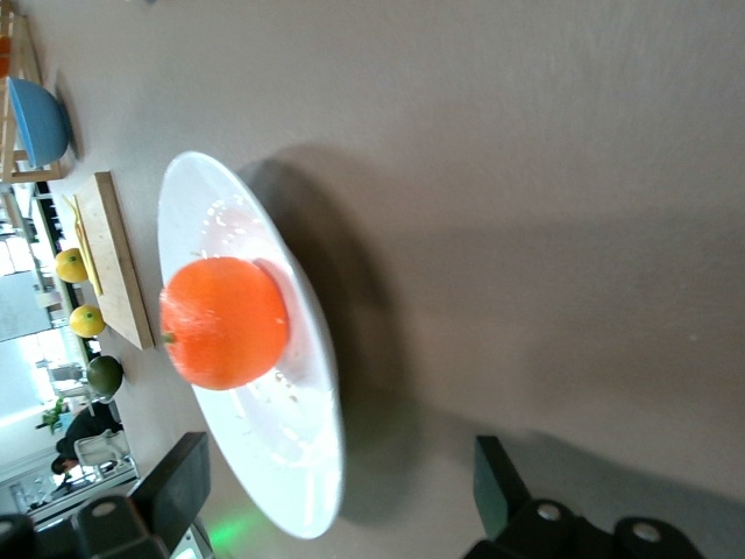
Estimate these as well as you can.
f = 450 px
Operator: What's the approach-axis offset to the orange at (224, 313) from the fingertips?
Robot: Ignoring sideways offset, the orange at (224, 313) is ahead of the fingertips along the gripper's pointing direction by 6.8 cm.
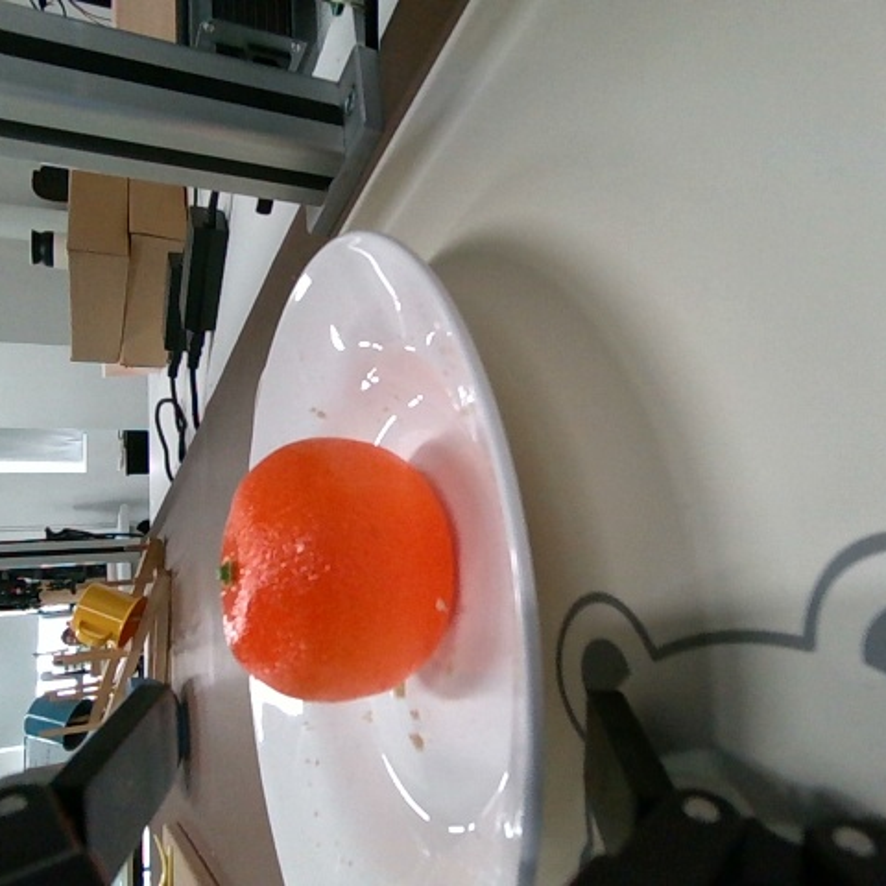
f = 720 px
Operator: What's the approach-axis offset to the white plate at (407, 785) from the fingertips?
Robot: Ignoring sideways offset, the white plate at (407, 785) is ahead of the fingertips along the gripper's pointing direction by 6.0 cm.
